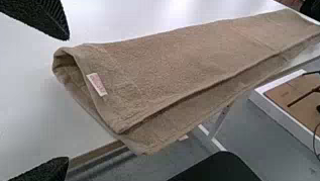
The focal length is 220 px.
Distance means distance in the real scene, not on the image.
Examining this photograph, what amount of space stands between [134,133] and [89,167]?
937 mm

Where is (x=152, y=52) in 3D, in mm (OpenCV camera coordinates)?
(-13, -59, 347)

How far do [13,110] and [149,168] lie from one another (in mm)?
971

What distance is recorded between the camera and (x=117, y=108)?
0.236 m

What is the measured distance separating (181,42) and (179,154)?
92.7 centimetres

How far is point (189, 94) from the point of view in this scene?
290mm

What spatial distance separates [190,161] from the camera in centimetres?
118.6

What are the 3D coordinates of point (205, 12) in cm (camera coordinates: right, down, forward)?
(12.1, -20.7, 58.9)

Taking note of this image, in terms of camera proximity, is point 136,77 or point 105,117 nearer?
point 105,117

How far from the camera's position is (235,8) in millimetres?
688

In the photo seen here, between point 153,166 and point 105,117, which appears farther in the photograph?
point 153,166

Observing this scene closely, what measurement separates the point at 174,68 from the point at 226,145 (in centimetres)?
116.4

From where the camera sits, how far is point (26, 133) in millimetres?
198

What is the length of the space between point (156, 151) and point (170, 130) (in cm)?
3.3

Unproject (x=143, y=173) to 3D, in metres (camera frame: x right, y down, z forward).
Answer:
(-0.085, 0.414, 1.075)

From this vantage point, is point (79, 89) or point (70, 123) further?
point (79, 89)

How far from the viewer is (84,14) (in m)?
0.413

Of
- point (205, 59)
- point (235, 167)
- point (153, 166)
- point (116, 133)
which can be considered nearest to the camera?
point (116, 133)

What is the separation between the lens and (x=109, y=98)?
0.242 meters

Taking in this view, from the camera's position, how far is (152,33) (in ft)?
1.362

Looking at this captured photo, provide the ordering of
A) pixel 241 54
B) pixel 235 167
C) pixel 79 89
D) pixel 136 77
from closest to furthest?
1. pixel 79 89
2. pixel 136 77
3. pixel 241 54
4. pixel 235 167

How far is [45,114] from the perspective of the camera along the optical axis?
0.220 metres

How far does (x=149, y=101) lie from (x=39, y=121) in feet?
0.388
